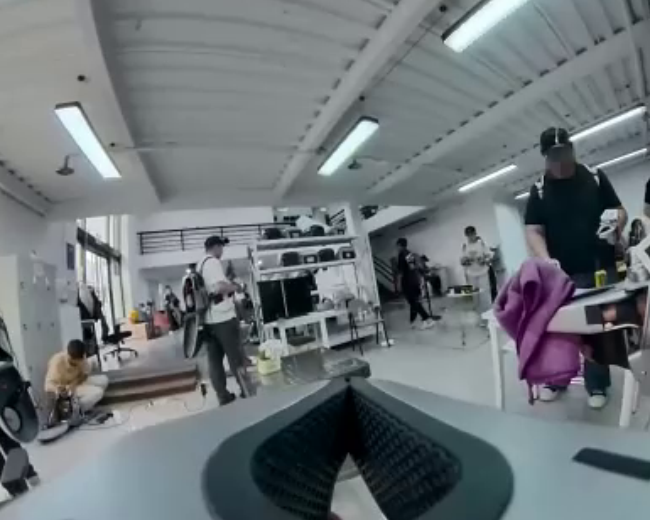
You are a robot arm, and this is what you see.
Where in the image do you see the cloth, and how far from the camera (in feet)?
(539, 319), 0.7 feet

